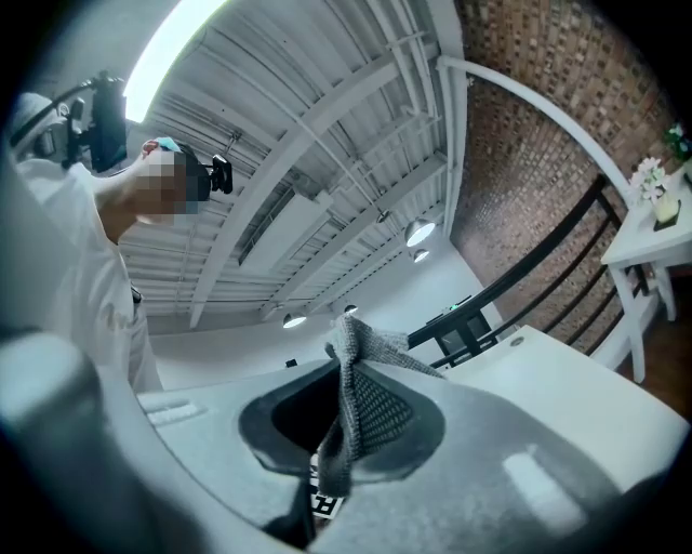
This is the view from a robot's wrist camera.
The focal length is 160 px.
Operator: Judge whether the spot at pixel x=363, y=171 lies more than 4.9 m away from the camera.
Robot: No
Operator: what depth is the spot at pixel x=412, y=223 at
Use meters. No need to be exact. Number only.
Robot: 2.2
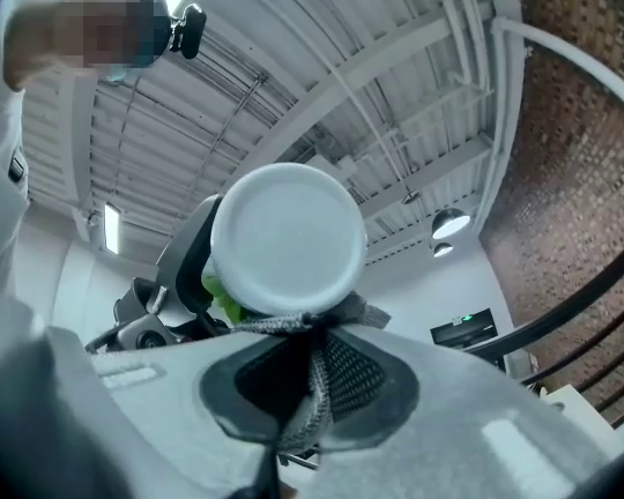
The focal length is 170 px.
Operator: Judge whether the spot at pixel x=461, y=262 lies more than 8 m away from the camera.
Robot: No
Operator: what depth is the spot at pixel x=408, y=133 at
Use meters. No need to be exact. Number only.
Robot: 1.7
